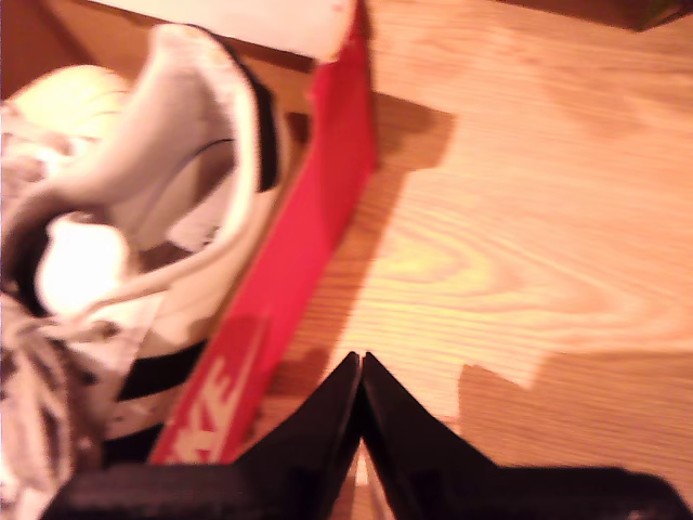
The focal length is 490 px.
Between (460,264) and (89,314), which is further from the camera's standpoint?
(460,264)

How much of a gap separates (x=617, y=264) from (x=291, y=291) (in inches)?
6.32

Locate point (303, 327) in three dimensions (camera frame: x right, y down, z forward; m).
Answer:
(-0.025, 0.034, 0.245)

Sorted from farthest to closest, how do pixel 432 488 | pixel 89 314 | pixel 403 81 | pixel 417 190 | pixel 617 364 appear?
1. pixel 403 81
2. pixel 417 190
3. pixel 617 364
4. pixel 89 314
5. pixel 432 488

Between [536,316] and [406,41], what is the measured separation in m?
0.199

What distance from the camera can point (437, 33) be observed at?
32.5cm

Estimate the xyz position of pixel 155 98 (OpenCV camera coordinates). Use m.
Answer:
(-0.071, -0.058, 0.177)

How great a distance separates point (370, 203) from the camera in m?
0.273

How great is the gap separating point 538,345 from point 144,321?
0.561 feet

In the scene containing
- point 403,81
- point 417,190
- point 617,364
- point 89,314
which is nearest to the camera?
point 89,314

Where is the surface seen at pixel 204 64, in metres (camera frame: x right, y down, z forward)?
(-0.054, -0.071, 0.179)

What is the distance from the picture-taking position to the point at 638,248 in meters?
0.248

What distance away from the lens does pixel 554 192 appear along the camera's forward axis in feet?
0.872

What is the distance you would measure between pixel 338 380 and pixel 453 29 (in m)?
0.288

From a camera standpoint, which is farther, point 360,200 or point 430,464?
point 360,200

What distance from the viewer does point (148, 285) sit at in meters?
0.157

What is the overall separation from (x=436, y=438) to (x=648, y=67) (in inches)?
11.99

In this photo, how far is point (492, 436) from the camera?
21.6 cm

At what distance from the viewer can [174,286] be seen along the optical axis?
0.164m

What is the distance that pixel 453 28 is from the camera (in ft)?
1.068

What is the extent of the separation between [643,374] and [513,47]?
0.210m

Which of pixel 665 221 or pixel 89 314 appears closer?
pixel 89 314

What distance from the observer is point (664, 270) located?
0.241 meters
